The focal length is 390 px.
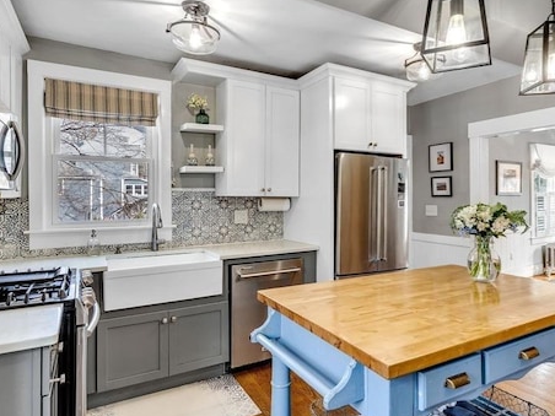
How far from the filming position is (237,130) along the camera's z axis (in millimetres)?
3369

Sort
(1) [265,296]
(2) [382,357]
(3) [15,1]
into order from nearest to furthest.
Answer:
(2) [382,357] < (1) [265,296] < (3) [15,1]

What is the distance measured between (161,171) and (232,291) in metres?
1.19

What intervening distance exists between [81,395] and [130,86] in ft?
7.51

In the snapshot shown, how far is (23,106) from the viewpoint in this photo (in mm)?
2963

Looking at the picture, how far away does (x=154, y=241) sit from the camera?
3.26 metres

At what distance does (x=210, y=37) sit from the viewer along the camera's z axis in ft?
7.60

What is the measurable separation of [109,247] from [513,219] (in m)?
2.86

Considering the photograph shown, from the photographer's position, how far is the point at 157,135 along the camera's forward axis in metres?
3.38

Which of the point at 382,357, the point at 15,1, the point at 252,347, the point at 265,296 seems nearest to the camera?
the point at 382,357

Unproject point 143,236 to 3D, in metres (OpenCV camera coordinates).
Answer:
(-1.08, 0.23, 3.32)

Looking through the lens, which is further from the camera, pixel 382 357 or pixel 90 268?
pixel 90 268

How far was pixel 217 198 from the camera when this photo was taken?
3606 millimetres

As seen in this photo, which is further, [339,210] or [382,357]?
[339,210]

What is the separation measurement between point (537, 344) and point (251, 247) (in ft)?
7.70

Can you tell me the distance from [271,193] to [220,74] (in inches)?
43.2

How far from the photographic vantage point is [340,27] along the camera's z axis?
101 inches

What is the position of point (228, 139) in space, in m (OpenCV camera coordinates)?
(-0.40, -0.59, 3.34)

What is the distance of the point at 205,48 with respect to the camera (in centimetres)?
236

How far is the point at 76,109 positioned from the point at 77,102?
0.19ft

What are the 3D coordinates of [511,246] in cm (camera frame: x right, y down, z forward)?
(325, 53, 510)

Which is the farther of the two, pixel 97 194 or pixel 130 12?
pixel 97 194

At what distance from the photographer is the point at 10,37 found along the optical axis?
8.35ft
